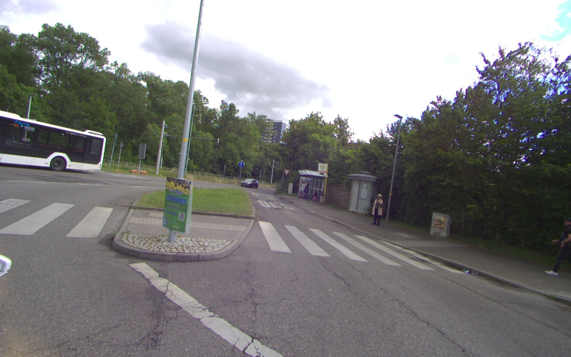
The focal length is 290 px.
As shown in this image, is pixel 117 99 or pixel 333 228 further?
pixel 117 99

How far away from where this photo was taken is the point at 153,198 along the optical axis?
454 inches

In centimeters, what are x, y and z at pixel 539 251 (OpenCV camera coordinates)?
(1117, 277, 1294)

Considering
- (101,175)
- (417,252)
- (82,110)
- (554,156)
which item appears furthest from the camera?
(82,110)

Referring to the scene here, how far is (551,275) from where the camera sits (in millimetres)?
9084

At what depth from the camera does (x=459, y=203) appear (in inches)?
594

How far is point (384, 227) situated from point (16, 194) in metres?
14.9

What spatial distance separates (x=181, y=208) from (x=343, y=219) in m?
11.8

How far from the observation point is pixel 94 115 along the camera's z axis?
5088 cm

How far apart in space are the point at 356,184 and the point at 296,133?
2533cm

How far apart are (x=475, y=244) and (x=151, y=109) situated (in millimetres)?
76784

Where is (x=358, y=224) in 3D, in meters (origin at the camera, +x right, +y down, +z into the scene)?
(3.70, 1.87, 15.16)

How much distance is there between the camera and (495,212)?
53.5 feet

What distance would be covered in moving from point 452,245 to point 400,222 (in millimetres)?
5585

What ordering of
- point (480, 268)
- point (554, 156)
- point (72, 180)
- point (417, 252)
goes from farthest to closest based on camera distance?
point (72, 180)
point (554, 156)
point (417, 252)
point (480, 268)

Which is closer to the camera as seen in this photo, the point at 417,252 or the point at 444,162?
the point at 417,252

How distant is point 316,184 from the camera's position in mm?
28749

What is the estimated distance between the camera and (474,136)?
1328 centimetres

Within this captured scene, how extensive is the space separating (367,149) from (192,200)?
1751cm

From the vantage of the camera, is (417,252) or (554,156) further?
(554,156)

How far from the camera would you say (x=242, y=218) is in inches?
436

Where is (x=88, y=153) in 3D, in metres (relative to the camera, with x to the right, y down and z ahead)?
(-14.43, -2.30, 21.33)

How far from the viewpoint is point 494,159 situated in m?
11.6
